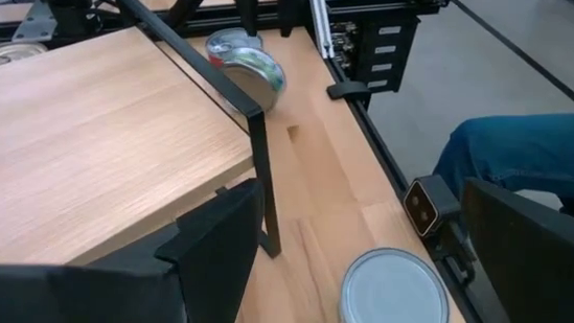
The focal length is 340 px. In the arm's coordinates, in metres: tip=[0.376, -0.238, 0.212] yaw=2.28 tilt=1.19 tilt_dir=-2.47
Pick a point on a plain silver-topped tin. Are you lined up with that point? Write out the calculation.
Plain silver-topped tin: at (394, 286)
Spot straight below the gripper: (335, 291)
Gap right in the picture ≈ 0.062 m
Gap up in the picture ≈ 0.055 m
Picture right, in the arm's axes = (cos(yaw), sin(yaw)) = (cos(2.28), sin(2.28)) = (-0.651, 0.759)
Picture up, in the arm's axes = (-sin(yaw), cos(yaw)) = (-0.759, -0.651)
Move = gap right × picture right + gap up × picture up = 0.062 × (-0.651, 0.759) + 0.055 × (-0.759, -0.651) = (-0.082, 0.011) m
Goal = tip + move = (0.376, -0.238) + (-0.082, 0.011) = (0.294, -0.227) m
Length of the move = √((-0.082)² + 0.011²) = 0.083 m
Lined up (within 0.02 m)? 0.083 ≥ 0.02, so no
